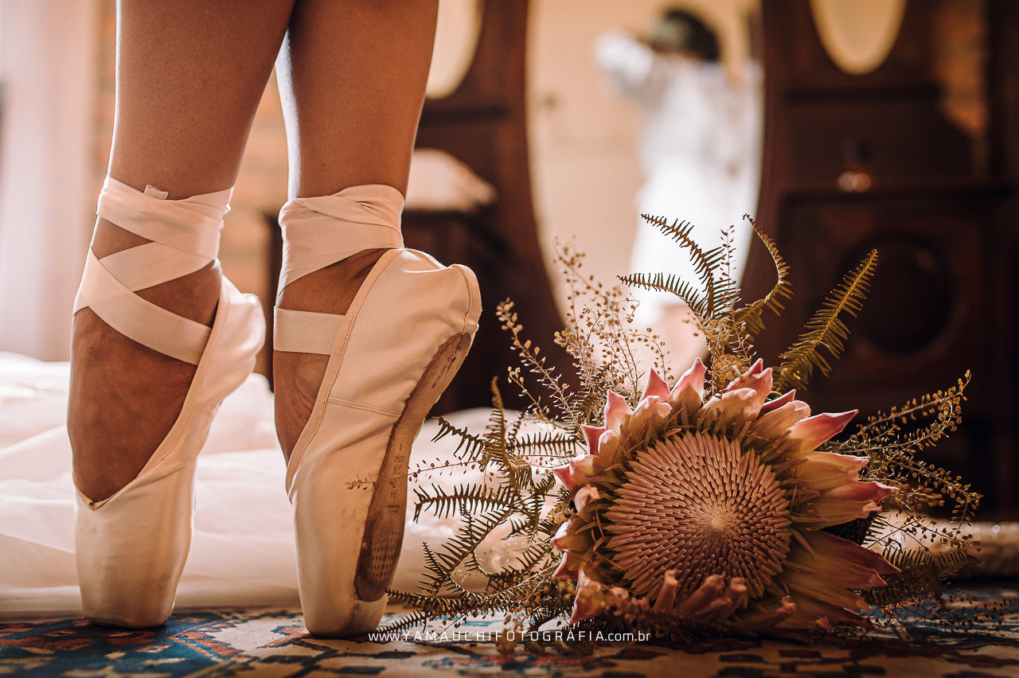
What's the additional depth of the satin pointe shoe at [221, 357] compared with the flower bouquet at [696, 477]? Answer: Around 125 millimeters, I think.
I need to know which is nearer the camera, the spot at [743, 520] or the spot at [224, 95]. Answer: The spot at [743, 520], I think.
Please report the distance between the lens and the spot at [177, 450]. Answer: Looks like 657 millimeters.
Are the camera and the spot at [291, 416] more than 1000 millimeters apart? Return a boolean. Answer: False
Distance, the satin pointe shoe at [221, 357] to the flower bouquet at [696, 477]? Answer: Roughly 316 millimeters.
